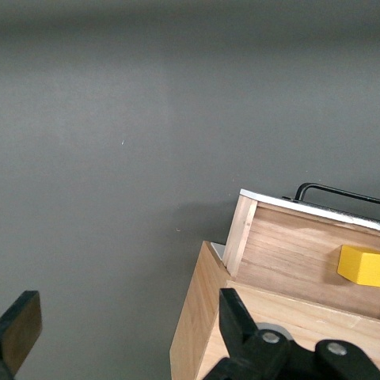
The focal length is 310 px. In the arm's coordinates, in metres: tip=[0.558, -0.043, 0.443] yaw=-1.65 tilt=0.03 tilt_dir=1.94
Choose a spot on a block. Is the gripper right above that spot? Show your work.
Block: at (365, 265)
Going straight down, the gripper lands at: (151, 201)
Error right in the image ≈ 0.317 m
Error up in the image ≈ -0.079 m
Image right, in the arm's axes = (cos(yaw), sin(yaw)) = (cos(-1.65), sin(-1.65)) = (-0.079, -0.997)
Image up, in the arm's axes = (-sin(yaw), cos(yaw)) = (0.997, -0.079)
Move = error right * image right + error up * image up = 0.317 * (-0.079, -0.997) + (-0.079) * (0.997, -0.079) = (-0.104, -0.310) m
Target = tip + move = (0.558, -0.043) + (-0.104, -0.310) = (0.454, -0.353) m
Length of the move = sqrt((-0.104)^2 + (-0.310)^2) = 0.327 m
Lined up (within 0.02 m)? 0.327 >= 0.02, so no
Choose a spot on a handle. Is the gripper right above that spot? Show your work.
Handle: at (349, 194)
Going straight down, the gripper lands at: (151, 201)
Error right in the image ≈ 0.304 m
Error up in the image ≈ 0.024 m
Image right, in the arm's axes = (cos(yaw), sin(yaw)) = (cos(-1.65), sin(-1.65)) = (-0.079, -0.997)
Image up, in the arm's axes = (-sin(yaw), cos(yaw)) = (0.997, -0.079)
Move = error right * image right + error up * image up = 0.304 * (-0.079, -0.997) + 0.024 * (0.997, -0.079) = (0.000, -0.305) m
Target = tip + move = (0.558, -0.043) + (0.000, -0.305) = (0.558, -0.348) m
Length of the move = sqrt(0.000^2 + (-0.305)^2) = 0.305 m
Lined up (within 0.02 m)? 0.305 >= 0.02, so no
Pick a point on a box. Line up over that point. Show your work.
Box: at (200, 324)
Going straight down, the gripper lands at: (151, 201)
Error right in the image ≈ 0.077 m
Error up in the image ≈ -0.177 m
Image right, in the arm's axes = (cos(yaw), sin(yaw)) = (cos(-1.65), sin(-1.65)) = (-0.079, -0.997)
Image up, in the arm's axes = (-sin(yaw), cos(yaw)) = (0.997, -0.079)
Move = error right * image right + error up * image up = 0.077 * (-0.079, -0.997) + (-0.177) * (0.997, -0.079) = (-0.183, -0.063) m
Target = tip + move = (0.558, -0.043) + (-0.183, -0.063) = (0.375, -0.106) m
Length of the move = sqrt((-0.183)^2 + (-0.063)^2) = 0.194 m
Already lined up (within 0.02 m)? 0.194 >= 0.02, so no
